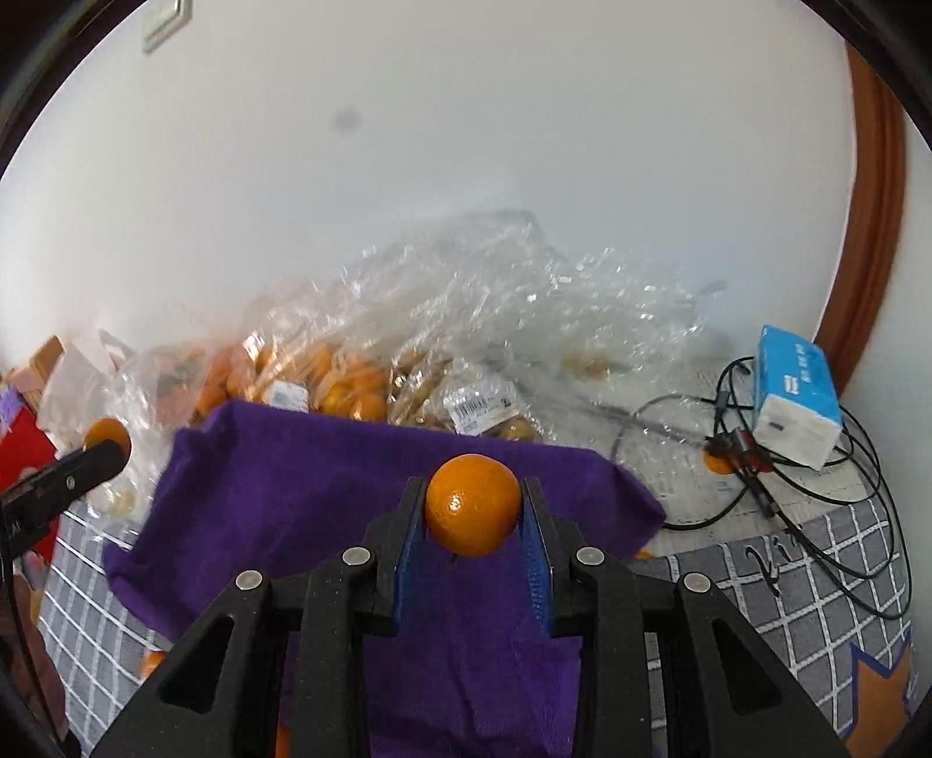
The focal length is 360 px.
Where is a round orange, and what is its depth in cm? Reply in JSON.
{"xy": [473, 493], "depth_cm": 10.2}
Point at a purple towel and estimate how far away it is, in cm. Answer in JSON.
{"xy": [269, 490], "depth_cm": 25.2}
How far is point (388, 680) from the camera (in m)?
0.15
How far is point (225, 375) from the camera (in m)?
0.33
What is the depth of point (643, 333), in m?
0.27
